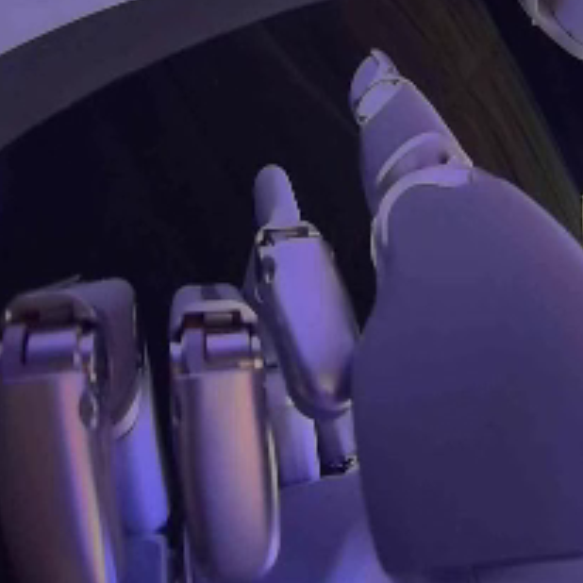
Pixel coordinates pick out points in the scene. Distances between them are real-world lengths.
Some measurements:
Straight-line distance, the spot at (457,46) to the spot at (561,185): 1.14 metres.
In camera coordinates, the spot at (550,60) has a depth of 1.99 metres.
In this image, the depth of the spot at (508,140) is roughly 1.82 metres.
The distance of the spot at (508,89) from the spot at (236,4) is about 2.28 metres.
